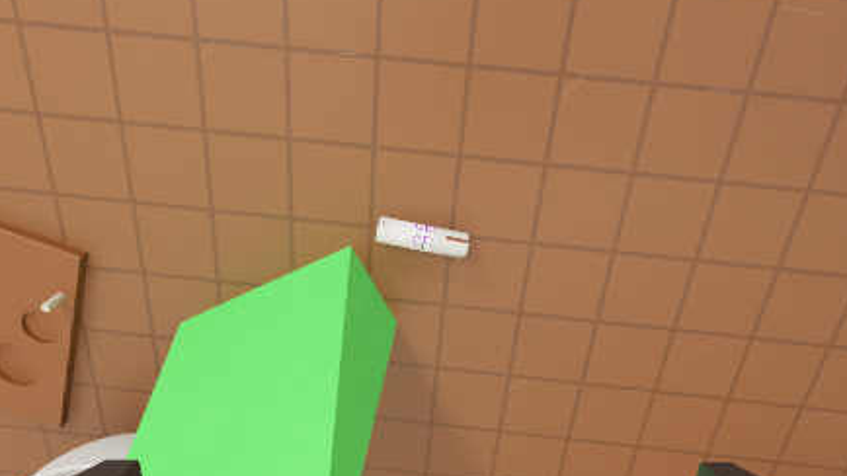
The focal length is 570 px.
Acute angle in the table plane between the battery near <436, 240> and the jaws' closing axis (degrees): 10
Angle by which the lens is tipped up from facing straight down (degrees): 24
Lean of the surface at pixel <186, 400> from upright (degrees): 15
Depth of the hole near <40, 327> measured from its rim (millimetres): 4
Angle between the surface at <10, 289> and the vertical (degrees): 90
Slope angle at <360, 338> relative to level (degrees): 90
